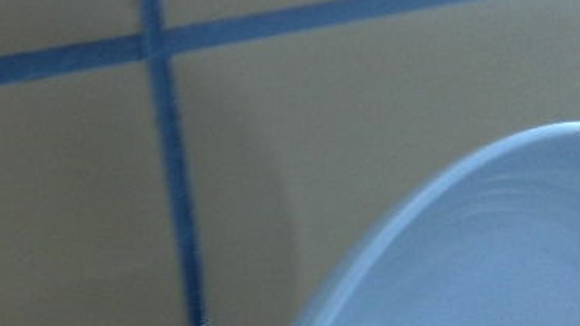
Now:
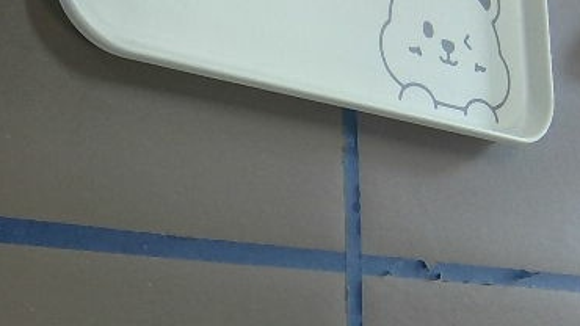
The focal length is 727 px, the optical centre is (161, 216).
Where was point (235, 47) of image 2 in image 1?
out of view
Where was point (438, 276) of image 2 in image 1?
out of view
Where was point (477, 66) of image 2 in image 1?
out of view
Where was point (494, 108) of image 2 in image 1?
out of view
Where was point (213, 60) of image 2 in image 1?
out of view
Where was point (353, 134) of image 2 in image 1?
out of view
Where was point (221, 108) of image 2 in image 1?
out of view
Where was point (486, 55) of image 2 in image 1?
out of view
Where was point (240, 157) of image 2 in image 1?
out of view
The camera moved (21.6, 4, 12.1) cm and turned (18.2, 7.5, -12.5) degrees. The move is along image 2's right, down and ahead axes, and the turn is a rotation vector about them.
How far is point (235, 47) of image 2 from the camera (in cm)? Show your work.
In image 1: out of view, so can't triangulate
Depth by eye ≈ 32.8 cm
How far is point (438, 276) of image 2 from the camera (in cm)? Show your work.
In image 1: out of view, so can't triangulate
Depth by eye ≈ 37.4 cm
